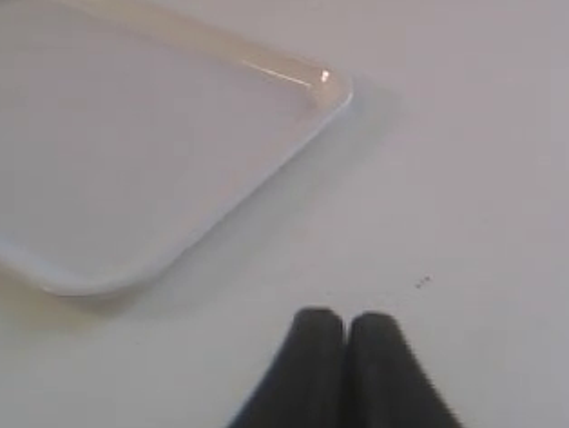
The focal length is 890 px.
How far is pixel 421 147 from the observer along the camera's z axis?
1.288ft

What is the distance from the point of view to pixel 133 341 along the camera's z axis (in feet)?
1.045

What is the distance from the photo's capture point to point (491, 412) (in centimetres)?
28.5

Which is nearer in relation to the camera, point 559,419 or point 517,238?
point 559,419

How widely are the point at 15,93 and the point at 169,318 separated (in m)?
0.178

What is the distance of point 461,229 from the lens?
0.350 m

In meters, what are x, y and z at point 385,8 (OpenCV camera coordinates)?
(0.057, -0.116, 0.494)

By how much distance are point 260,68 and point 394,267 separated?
0.507 feet

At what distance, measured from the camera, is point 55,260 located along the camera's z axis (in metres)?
0.350

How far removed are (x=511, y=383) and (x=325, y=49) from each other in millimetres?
228

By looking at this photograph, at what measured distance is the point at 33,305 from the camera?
1.105ft

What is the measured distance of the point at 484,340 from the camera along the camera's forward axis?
30.7 cm

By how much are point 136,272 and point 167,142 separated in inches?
3.45

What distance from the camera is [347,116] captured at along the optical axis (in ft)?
1.362

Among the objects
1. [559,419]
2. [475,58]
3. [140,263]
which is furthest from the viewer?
[475,58]

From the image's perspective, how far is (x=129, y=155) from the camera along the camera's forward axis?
0.398 m

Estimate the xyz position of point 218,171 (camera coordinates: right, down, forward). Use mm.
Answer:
(-28, -18, 385)

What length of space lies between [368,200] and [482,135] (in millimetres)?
69

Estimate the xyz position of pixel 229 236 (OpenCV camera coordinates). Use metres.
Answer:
(-0.022, 0.009, 0.355)

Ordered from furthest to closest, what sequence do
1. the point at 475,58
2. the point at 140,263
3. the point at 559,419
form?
the point at 475,58
the point at 140,263
the point at 559,419

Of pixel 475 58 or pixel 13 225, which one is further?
pixel 475 58

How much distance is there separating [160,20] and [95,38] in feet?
0.117

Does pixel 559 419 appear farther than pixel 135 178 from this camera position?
No
